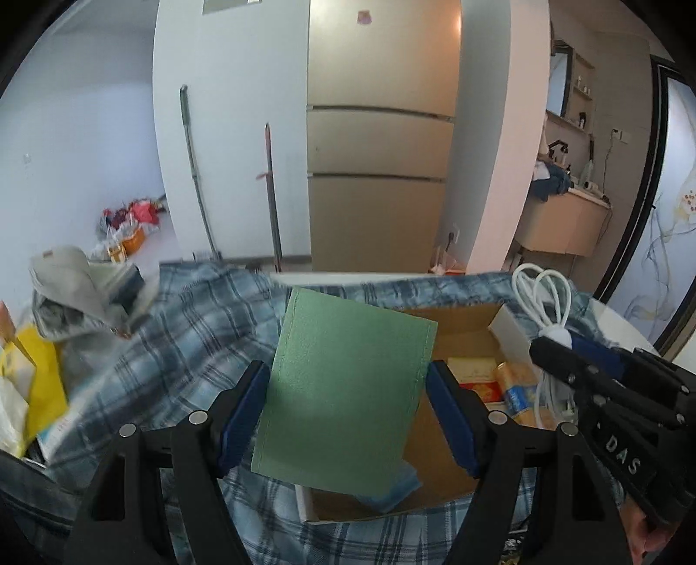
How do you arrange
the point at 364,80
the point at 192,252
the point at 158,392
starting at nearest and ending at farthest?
the point at 158,392 → the point at 364,80 → the point at 192,252

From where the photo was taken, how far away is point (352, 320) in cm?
11.6

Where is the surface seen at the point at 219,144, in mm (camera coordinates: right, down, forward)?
(-691, -805, 1158)

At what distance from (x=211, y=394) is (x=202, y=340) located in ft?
0.211

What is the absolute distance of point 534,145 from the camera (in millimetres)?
844

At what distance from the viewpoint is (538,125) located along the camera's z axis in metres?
0.780

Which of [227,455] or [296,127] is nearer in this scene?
[227,455]

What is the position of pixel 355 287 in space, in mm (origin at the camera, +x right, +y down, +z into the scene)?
(10, -8, 355)

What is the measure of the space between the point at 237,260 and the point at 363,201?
104.9 cm

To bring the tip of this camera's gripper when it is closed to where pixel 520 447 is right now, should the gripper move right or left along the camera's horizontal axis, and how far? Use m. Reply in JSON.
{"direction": "right", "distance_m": 0.049}

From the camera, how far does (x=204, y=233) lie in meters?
1.490

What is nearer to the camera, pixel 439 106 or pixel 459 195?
pixel 439 106

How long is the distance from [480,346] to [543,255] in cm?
203.8

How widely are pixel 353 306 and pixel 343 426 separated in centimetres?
5.2

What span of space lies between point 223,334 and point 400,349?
20.6 centimetres

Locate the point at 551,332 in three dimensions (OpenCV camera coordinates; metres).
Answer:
(0.124, 0.024, 0.127)

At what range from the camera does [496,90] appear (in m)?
0.771

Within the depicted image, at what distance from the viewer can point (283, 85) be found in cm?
100.4

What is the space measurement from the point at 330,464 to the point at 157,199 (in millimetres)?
3544

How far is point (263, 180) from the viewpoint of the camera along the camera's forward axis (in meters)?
1.327

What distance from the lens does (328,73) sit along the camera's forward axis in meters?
0.637

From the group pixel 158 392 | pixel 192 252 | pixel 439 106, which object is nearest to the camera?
pixel 158 392

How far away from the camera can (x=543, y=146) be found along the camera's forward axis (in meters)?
0.855

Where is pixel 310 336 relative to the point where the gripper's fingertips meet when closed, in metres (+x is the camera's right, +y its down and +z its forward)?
(-0.016, -0.016, -0.017)

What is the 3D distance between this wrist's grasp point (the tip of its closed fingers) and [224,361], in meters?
0.155

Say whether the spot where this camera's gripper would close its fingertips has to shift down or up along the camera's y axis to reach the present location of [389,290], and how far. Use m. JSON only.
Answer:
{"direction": "up", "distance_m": 0.038}

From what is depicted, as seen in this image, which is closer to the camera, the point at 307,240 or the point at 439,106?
the point at 439,106
